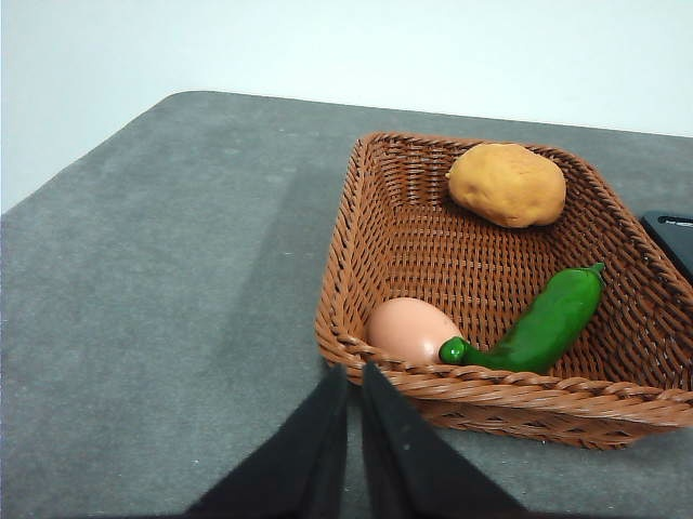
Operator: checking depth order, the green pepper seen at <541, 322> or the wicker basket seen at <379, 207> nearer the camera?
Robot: The green pepper.
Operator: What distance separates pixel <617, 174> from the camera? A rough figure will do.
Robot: 0.57 m.
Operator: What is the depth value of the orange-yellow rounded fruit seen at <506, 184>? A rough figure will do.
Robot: 0.37 m.
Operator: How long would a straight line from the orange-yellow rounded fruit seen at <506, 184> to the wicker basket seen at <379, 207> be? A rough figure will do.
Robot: 0.10 m.
